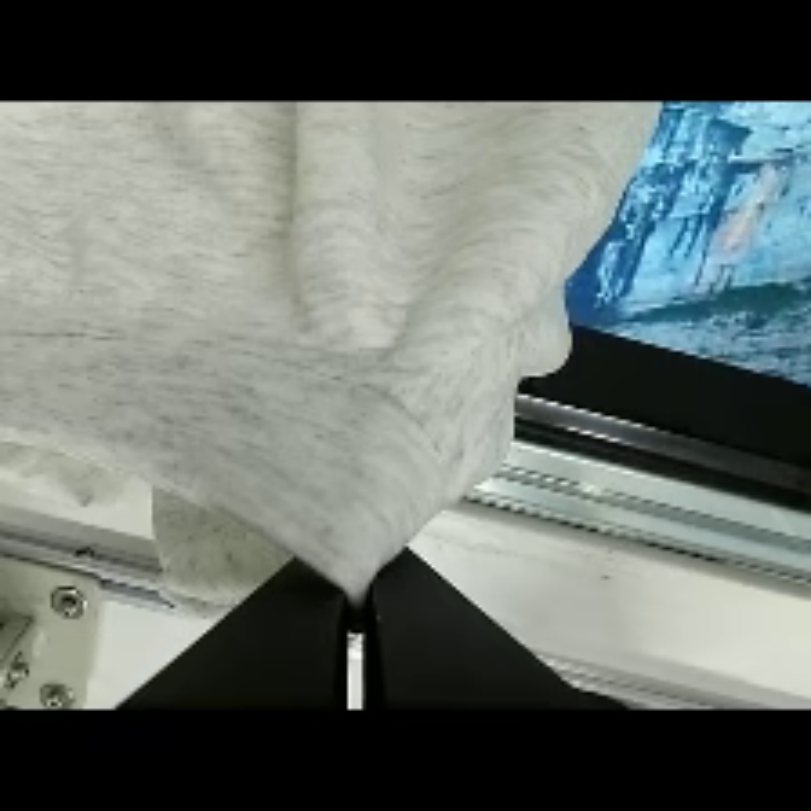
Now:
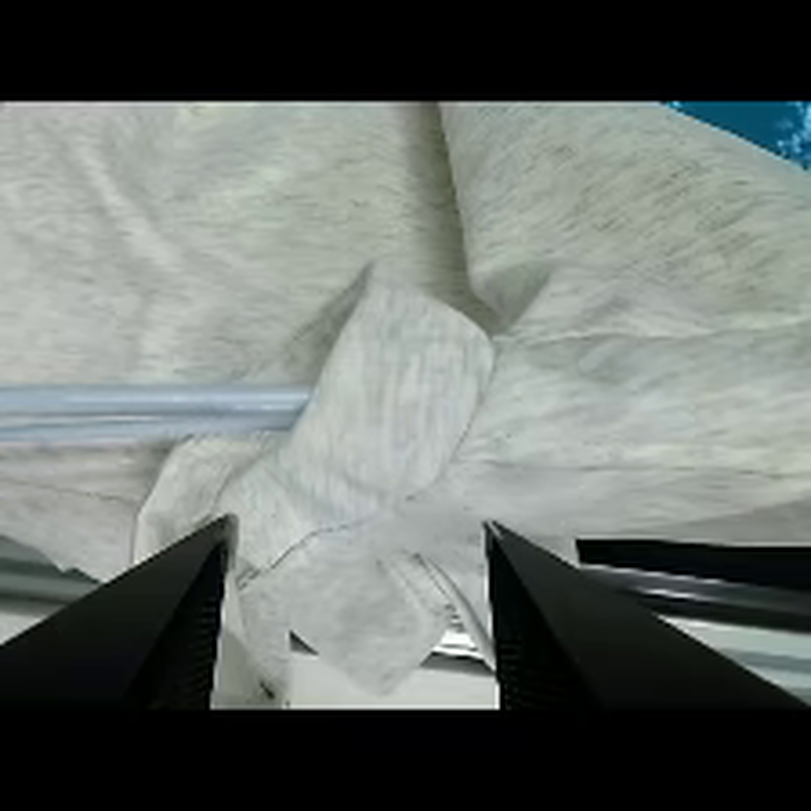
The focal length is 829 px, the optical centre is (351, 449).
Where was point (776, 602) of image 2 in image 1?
[709, 459]
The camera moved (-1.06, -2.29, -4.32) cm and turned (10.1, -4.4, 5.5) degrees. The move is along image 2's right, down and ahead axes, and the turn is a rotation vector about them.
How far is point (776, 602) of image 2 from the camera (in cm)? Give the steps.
In image 1: (709, 459)
Lens distortion: small
Without the rotation = (709, 459) rotated by (-10.1, 4.4, -5.5) degrees = (800, 570)
Parallax in y = 570 − 602 = -32 px
Pixels from centre = 570 − 449 = 121 px
Depth = (focal length × move down − pixels from centre × move ahead) ÷ parallax = (829 × (-2.29) − 121 × (-4.32)) ÷ (-32) = (-1898.41 − (-522.72)) ÷ (-32) = -1375.69 ÷ (-32) = 43.0 cm
